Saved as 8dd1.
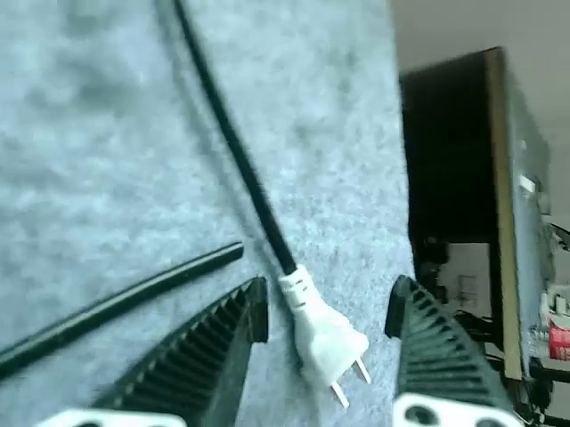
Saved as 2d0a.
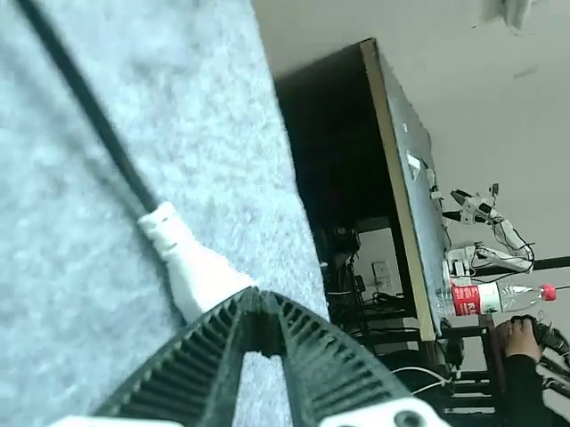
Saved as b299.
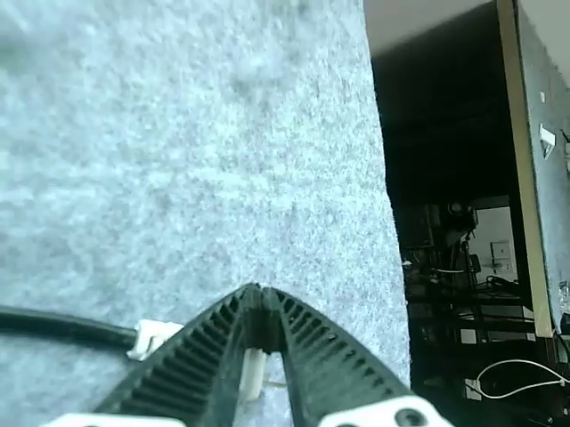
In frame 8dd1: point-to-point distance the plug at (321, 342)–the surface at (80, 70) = 122 mm
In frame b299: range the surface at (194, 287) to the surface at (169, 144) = 57 mm
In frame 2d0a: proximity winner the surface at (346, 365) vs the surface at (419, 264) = The surface at (346, 365)
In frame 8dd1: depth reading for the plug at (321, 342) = 159 mm
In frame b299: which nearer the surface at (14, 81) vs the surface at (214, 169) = The surface at (14, 81)
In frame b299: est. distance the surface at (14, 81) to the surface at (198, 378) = 102 mm
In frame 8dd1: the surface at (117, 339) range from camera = 106 mm
